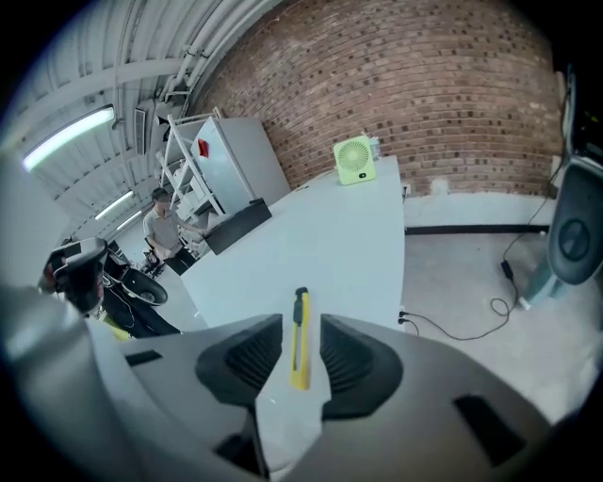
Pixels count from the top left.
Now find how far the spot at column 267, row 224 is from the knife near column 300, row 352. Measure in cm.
42.1 cm

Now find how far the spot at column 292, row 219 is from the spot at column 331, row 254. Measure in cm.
22.9 cm

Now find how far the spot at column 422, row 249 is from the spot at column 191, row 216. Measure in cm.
290.1 cm

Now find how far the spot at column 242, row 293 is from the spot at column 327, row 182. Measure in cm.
66.8 cm

